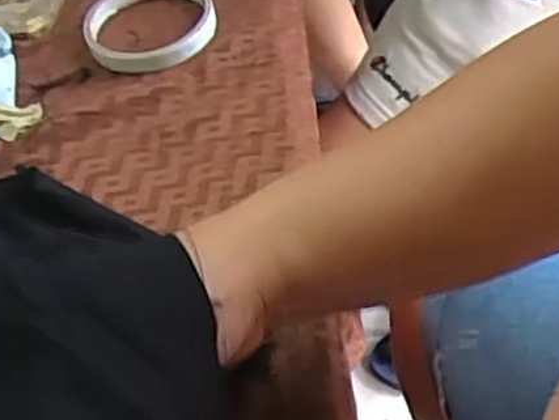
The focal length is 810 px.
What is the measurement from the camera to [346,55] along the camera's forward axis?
1251 millimetres

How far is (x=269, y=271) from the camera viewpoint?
0.272 metres

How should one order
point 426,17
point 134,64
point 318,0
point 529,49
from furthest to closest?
point 318,0 → point 426,17 → point 134,64 → point 529,49

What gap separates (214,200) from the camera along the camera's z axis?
430mm

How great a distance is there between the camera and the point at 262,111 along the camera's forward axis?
46.5 centimetres

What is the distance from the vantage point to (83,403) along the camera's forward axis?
8.98 inches

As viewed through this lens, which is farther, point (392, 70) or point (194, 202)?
point (392, 70)

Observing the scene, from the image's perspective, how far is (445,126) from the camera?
1.021 feet

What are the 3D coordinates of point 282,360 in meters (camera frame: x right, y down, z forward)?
(0.001, 0.065, 0.353)

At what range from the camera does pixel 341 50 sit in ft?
4.072

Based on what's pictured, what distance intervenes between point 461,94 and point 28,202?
0.227 meters

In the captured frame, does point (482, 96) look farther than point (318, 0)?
No

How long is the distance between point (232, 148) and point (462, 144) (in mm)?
176

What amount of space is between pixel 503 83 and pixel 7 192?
26.2cm

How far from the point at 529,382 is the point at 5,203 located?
12.84 inches

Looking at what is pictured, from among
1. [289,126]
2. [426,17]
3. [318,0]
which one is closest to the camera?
[289,126]

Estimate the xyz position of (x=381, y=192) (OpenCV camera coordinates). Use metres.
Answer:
(0.037, -0.006, 0.297)

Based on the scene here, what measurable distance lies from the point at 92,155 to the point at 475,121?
0.239 meters

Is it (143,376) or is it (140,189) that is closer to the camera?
(143,376)

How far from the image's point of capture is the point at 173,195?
436 millimetres

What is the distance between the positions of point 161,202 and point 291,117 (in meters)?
0.090

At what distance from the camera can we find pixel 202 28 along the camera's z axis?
1.645 feet

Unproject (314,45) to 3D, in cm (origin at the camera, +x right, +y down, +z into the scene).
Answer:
(5.3, -24.8, 122.3)
